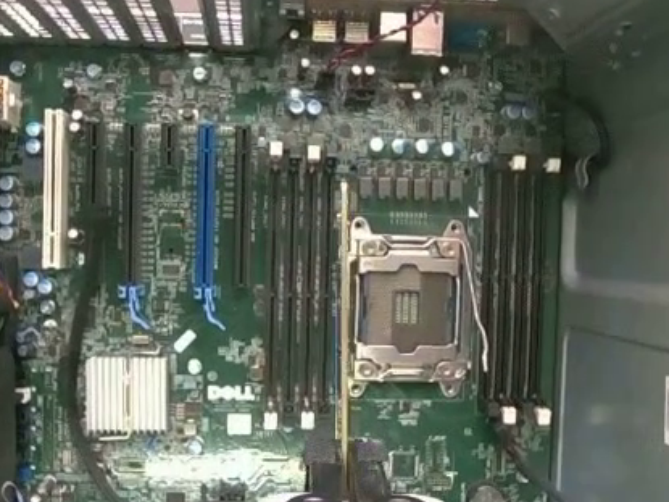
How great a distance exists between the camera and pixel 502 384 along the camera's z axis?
0.374 metres

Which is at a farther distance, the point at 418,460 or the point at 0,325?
the point at 418,460

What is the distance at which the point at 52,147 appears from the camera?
0.334m

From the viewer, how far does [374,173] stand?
0.367m

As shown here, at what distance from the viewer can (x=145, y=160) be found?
352mm

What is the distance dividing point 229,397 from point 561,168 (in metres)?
0.236

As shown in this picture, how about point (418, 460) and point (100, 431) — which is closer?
point (100, 431)

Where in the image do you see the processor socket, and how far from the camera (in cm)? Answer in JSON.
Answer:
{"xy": [407, 309], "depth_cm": 36.8}

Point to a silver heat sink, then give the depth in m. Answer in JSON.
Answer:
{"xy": [126, 393], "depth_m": 0.346}

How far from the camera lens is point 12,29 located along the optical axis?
0.322 meters

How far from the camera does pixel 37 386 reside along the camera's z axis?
34.6 cm

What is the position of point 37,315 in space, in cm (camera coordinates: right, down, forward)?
(-16.6, 3.6, 34.6)

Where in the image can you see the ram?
[345, 325]

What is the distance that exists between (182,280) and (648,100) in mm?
253

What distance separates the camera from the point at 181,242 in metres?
0.355

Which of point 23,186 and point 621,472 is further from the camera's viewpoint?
point 23,186

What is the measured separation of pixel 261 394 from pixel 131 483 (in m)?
0.090

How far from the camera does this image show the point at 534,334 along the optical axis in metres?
0.377

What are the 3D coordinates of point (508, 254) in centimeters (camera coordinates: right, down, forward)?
(10.1, 0.2, 37.5)

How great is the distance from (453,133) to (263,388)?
0.184m
